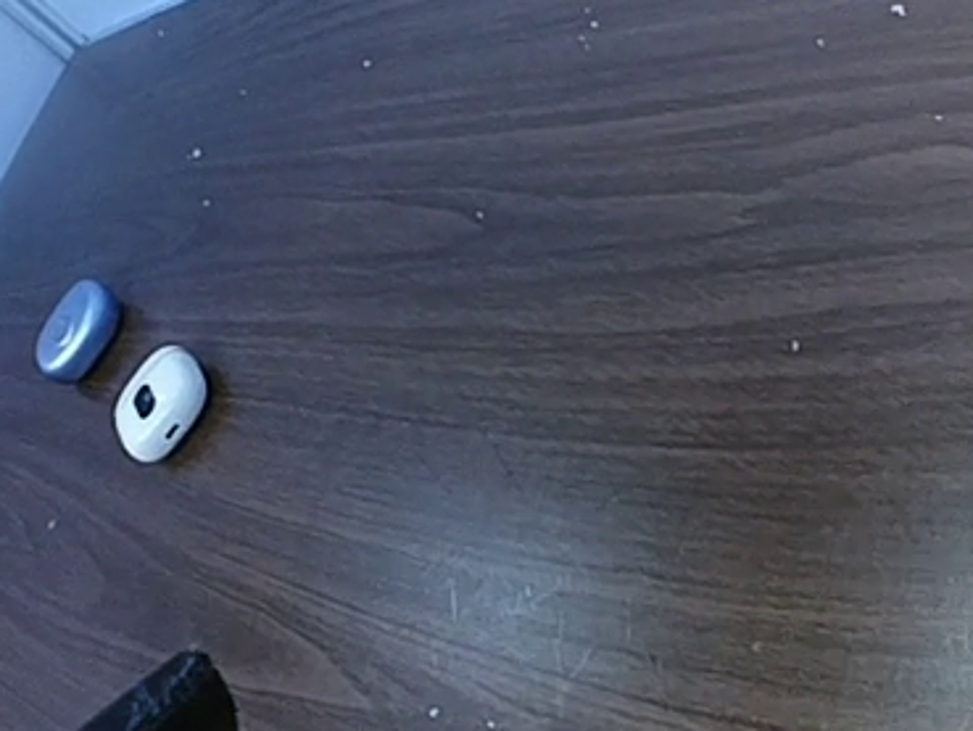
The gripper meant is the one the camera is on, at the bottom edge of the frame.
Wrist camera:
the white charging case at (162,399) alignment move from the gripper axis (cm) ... left: 20.0, down: 12.5
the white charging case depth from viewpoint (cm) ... 36.6
